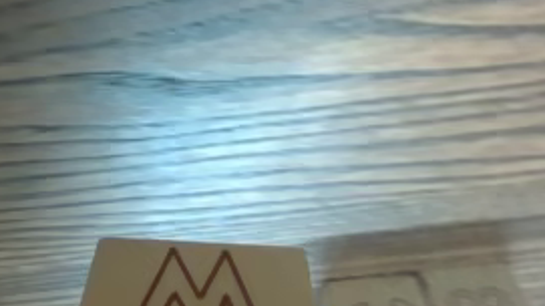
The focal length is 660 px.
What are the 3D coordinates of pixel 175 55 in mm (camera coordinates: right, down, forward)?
(-23, -23, 153)

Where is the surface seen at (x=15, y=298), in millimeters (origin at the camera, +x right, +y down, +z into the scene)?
(-81, 46, 196)

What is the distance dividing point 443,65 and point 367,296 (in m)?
0.079

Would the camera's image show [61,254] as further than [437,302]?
No

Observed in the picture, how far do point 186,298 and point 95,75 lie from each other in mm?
82

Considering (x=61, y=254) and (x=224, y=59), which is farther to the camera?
(x=61, y=254)

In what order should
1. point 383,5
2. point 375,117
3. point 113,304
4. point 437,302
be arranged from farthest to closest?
1. point 437,302
2. point 375,117
3. point 383,5
4. point 113,304

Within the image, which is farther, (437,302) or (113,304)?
(437,302)

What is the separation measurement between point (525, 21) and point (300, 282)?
0.339 ft

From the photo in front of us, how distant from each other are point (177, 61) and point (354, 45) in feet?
0.138

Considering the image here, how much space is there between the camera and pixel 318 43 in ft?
0.520

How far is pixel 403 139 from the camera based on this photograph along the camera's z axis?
182mm

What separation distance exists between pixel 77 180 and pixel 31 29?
0.046m

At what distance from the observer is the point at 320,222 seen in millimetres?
197

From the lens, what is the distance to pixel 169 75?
15.6cm

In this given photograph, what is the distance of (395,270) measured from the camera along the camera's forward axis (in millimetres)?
216

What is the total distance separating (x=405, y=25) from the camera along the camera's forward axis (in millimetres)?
160

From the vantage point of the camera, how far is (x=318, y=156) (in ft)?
0.592

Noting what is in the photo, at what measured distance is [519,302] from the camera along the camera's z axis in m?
0.210

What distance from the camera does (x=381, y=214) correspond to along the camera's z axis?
199 mm

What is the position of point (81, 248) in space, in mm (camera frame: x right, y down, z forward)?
(-57, 28, 188)

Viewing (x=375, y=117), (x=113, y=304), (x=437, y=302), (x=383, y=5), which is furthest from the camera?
(x=437, y=302)

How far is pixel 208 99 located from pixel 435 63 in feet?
0.185
